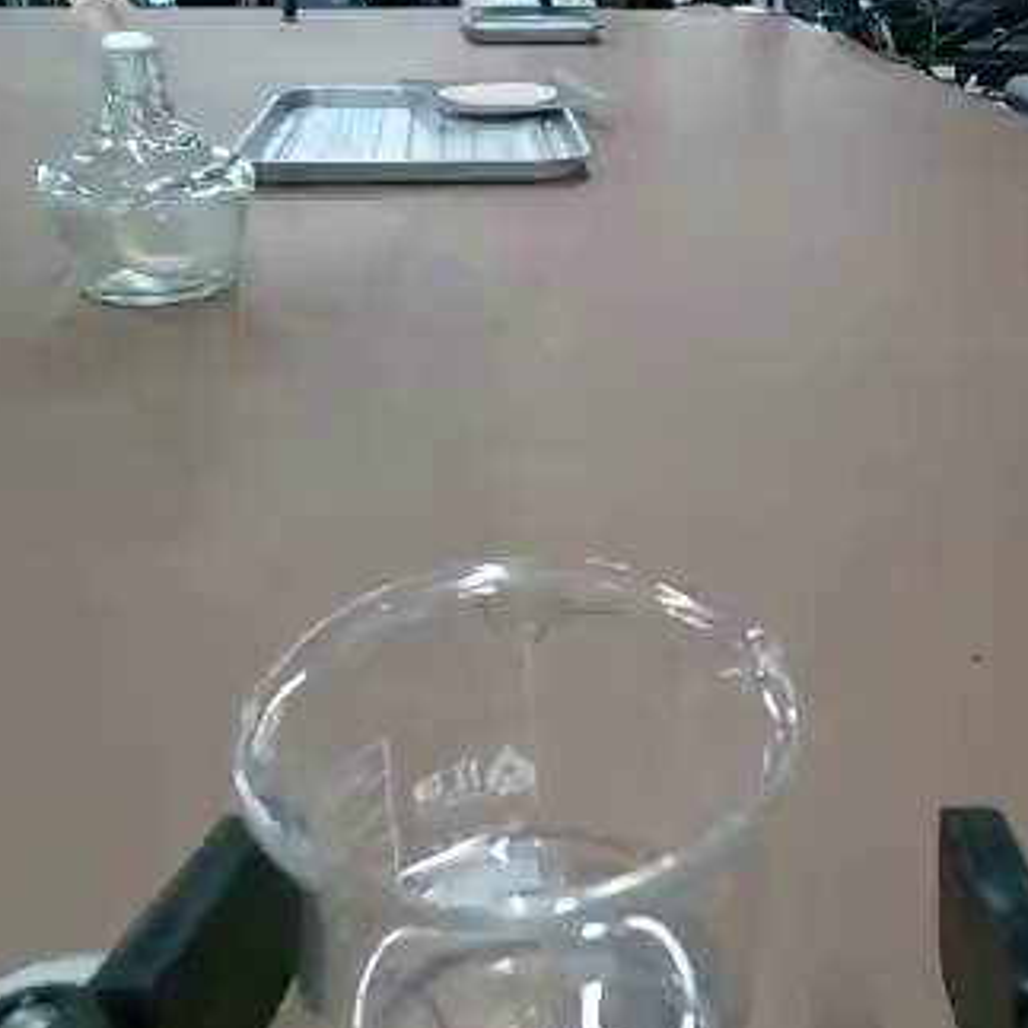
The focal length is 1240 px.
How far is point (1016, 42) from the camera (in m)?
1.26
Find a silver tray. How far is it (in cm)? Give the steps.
Location: (316, 132)
Edges: (243, 133), (584, 133)
Apparent size = 584 - 243 = 341 px
Physical size ≈ 20.3 cm
Depth = focal length · physical size / apparent size = 1240 · 20.3 / 341 = 73.8 cm
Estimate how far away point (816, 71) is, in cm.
115.0
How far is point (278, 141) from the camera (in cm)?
73.6
